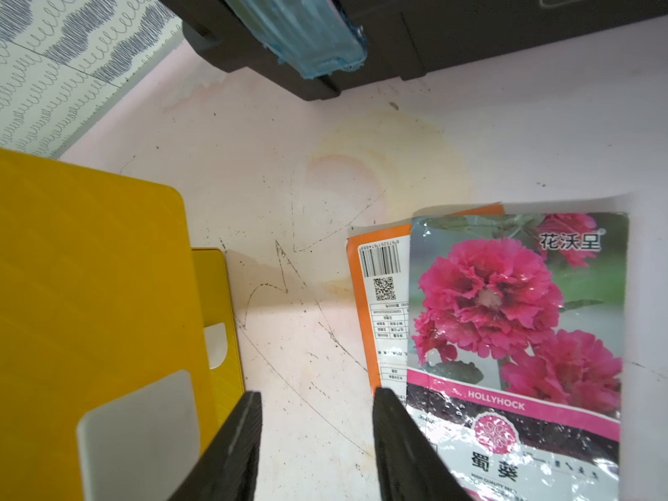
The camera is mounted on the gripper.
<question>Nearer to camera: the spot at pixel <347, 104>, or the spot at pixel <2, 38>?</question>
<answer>the spot at pixel <347, 104></answer>
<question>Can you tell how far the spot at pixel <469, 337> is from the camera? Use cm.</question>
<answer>19.7 centimetres</answer>
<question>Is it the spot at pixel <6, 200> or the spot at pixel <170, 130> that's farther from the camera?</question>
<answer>the spot at pixel <170, 130></answer>
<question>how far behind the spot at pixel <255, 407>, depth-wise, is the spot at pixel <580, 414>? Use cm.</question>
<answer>8.2 centimetres</answer>
